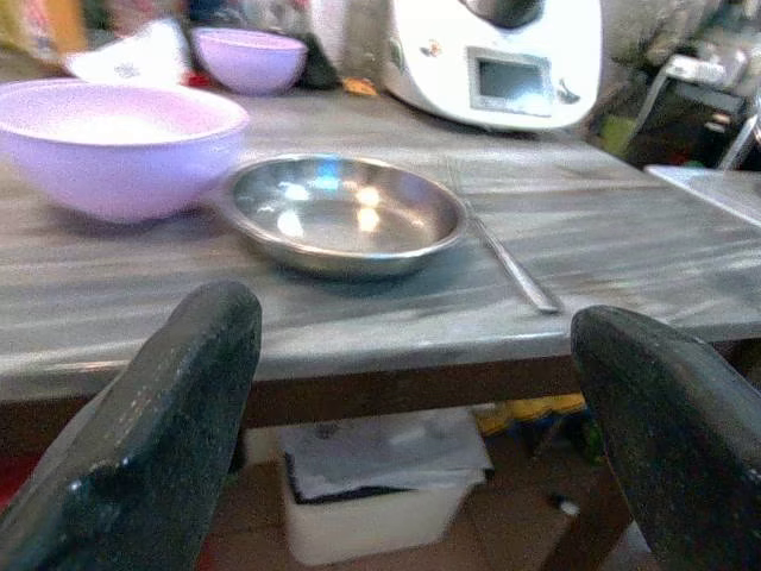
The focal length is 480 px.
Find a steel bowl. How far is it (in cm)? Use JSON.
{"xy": [328, 214], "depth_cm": 34.2}
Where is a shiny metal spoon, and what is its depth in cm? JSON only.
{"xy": [540, 297], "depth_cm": 30.5}
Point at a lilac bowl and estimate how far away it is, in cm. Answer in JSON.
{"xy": [120, 154], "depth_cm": 24.7}
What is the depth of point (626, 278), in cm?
34.6
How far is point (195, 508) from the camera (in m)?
0.070
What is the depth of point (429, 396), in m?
0.281
